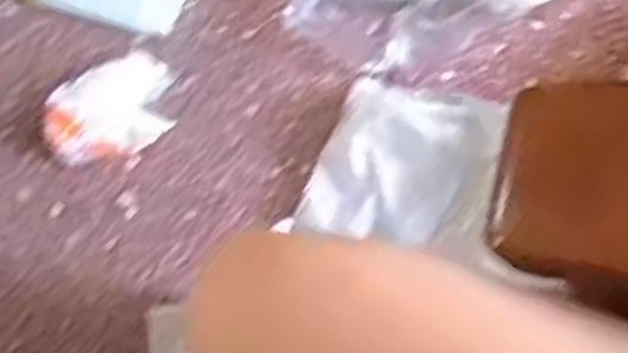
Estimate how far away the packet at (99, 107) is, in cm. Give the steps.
Edges: (41, 121), (173, 122)
Actual span ≈ 14.6 cm
Span in the image = √((173 - 41)² + (122 - 121)²) = 132 px
Focal length ≈ 870 px
Distance from the camera = focal length × actual span / span in the image = 870 × 14.6 / 132 = 96.2 cm
